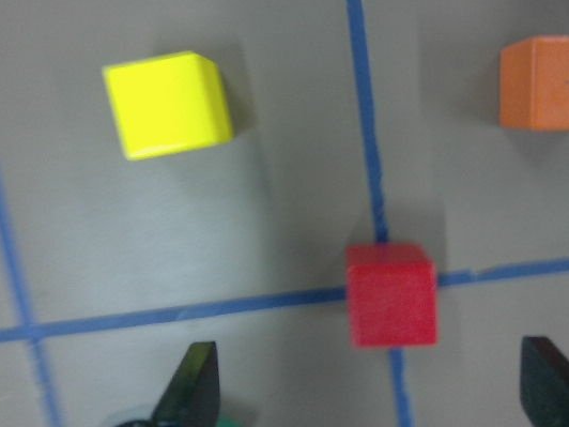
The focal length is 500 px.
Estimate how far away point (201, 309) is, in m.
0.350
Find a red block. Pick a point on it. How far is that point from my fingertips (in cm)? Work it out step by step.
Where the fingertips would meet: at (365, 350), depth ~ 16.0 cm
Red block: at (391, 276), depth ~ 29.2 cm
Ahead = object depth - fingertip depth = 29.2 - 16.0 = 13.2 cm
Right of the fingertips ~ 2.6 cm
Down from the fingertips ~ 0.4 cm
Distance = sqrt(ahead**2 + right**2 + down**2) = sqrt(13.2**2 + 2.6**2 + 0.4**2) = 13.5 cm
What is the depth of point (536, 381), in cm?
13.4
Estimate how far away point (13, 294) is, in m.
0.350
